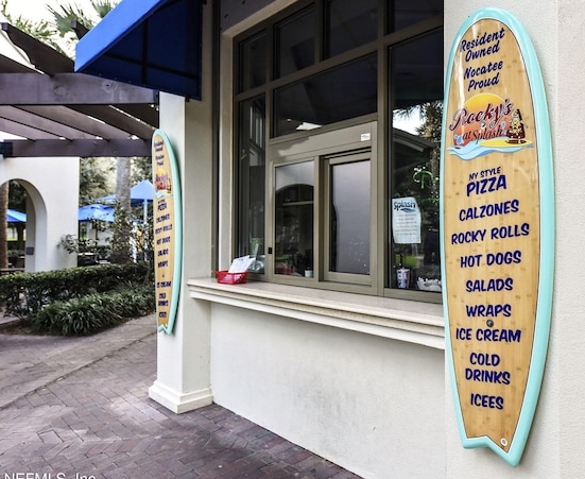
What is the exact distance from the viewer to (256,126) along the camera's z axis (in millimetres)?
4499

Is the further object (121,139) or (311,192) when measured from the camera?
(121,139)

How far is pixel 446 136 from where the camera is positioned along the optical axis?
2.21m

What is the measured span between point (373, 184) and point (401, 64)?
92 cm

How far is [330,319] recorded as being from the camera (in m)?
3.05

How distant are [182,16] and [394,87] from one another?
254 cm

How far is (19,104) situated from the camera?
214 inches

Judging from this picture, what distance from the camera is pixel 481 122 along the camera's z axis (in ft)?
6.66

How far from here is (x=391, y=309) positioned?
8.74 ft

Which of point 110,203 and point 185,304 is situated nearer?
point 185,304

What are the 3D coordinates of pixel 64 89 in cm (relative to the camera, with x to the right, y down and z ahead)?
(-281, -185, 526)

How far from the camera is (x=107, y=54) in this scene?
12.9ft

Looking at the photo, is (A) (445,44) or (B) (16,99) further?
(B) (16,99)

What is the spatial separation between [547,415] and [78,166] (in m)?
12.1

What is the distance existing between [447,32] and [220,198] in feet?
9.71

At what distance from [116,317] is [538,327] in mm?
8288

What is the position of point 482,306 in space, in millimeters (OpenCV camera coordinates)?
(891, 313, 2042)

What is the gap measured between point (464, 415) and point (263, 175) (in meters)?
2.97

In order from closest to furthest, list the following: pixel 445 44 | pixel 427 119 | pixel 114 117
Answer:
pixel 445 44 → pixel 427 119 → pixel 114 117

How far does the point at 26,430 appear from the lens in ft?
13.1

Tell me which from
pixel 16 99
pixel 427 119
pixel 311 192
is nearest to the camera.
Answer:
pixel 427 119

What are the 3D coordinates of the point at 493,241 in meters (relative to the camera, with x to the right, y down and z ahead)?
(0.92, 0.01, 1.99)

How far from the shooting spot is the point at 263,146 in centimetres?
440
